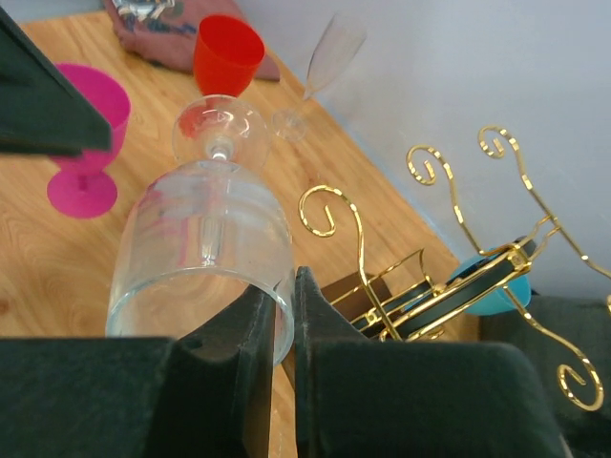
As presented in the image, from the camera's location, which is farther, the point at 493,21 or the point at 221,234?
the point at 493,21

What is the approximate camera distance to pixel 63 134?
14.7 cm

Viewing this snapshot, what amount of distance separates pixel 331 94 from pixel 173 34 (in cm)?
29.5

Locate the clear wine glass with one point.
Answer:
(206,248)

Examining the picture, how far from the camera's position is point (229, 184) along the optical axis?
0.138 meters

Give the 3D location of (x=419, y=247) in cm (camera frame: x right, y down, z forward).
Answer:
(21.4, 3.9, 68.0)

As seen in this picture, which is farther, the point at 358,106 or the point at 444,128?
the point at 358,106

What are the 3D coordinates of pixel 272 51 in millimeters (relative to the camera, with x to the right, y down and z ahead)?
(-60, -352, 741)

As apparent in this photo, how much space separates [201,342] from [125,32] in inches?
24.58

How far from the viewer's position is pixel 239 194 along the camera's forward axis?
0.450 ft

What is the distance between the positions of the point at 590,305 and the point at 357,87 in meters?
0.494

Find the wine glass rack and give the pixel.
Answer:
[420, 286]

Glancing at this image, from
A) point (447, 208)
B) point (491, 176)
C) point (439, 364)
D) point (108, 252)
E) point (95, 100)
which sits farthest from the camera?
point (447, 208)

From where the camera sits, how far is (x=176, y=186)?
13.2cm

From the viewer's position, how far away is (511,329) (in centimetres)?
54.8

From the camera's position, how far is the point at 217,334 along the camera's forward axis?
0.080 m

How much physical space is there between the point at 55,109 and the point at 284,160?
0.491m

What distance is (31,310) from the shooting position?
38.0 centimetres

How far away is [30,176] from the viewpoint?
436 mm
